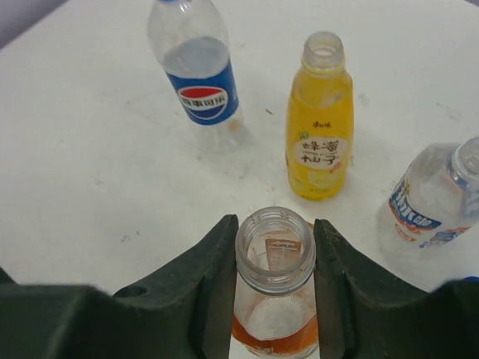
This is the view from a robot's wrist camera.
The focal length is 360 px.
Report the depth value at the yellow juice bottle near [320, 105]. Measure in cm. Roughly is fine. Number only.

28

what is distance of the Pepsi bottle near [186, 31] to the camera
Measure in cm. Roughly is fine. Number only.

29

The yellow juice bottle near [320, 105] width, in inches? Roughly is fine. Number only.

2

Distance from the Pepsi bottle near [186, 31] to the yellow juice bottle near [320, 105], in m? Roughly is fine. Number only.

0.12

